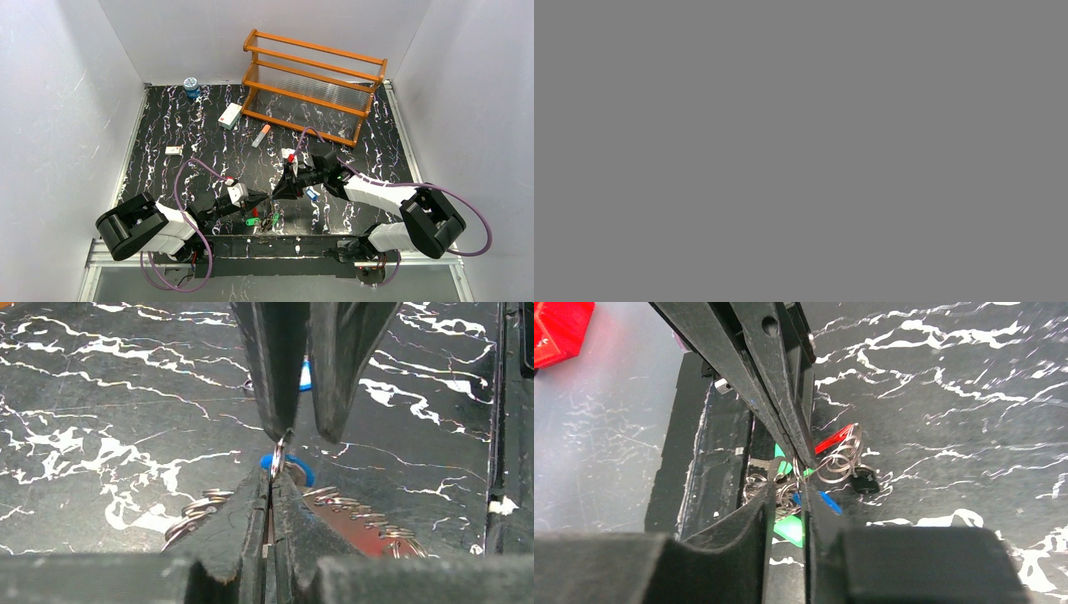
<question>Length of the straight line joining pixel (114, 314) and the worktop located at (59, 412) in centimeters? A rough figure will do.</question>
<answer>I get 12 cm.</answer>
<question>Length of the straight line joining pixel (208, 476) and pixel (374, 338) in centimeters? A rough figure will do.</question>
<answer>I get 16 cm.</answer>
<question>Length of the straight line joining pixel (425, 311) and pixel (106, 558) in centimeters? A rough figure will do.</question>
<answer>I get 41 cm.</answer>
